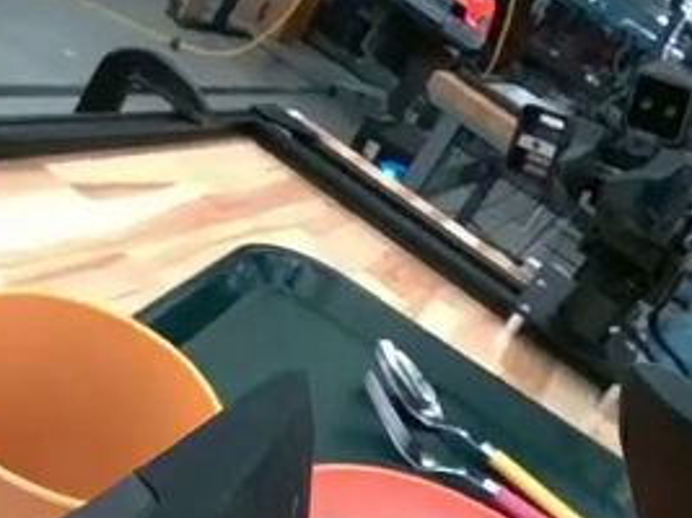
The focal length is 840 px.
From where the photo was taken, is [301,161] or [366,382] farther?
[301,161]

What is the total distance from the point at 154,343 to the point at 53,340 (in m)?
0.030

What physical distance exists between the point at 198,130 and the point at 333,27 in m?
3.756

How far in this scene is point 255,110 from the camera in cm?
84.8

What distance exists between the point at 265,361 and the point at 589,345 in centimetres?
38.6

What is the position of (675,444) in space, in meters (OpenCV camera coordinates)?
(0.035, 0.020, 0.087)

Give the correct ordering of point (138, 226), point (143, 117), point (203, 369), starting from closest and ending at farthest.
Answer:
point (203, 369) → point (138, 226) → point (143, 117)

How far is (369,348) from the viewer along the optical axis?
578mm

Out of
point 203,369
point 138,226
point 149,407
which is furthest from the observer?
point 138,226

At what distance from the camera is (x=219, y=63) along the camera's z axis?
387.0 cm

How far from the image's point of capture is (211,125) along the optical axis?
767 millimetres

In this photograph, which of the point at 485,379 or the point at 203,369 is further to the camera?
the point at 485,379

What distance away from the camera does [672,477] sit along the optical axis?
0.088 m

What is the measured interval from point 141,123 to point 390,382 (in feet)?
1.025

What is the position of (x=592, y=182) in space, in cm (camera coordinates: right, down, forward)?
(17.8, -5.5, 59.6)

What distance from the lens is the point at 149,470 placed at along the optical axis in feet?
0.251

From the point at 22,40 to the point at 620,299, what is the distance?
2919 millimetres

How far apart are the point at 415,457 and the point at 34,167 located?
30.4 cm

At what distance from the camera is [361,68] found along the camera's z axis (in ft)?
14.247

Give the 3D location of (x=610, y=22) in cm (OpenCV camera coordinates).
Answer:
(133.0, -119.1, 413.9)

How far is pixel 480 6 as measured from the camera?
11.965ft

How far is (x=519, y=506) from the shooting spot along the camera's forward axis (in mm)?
478

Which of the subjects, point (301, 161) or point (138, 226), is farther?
point (301, 161)
